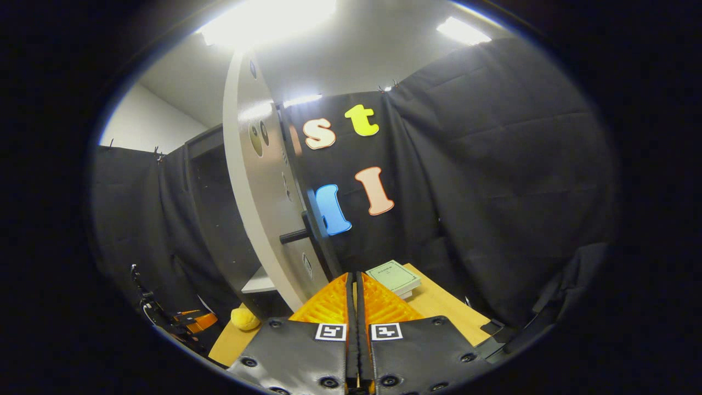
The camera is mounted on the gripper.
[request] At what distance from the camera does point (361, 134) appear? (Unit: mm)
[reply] 1034 mm
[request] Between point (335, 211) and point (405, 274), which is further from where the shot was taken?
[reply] point (335, 211)
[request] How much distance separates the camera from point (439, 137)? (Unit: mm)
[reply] 795 mm
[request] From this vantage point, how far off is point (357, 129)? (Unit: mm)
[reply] 1034 mm
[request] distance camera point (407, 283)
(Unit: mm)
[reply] 589 mm
